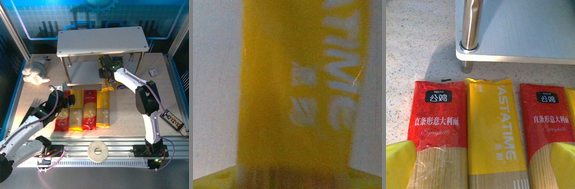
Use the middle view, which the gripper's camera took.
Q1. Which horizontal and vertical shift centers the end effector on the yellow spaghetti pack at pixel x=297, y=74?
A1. 0.7 centimetres to the right / 2.9 centimetres up

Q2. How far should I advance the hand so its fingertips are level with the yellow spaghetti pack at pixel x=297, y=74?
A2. 6.1 centimetres

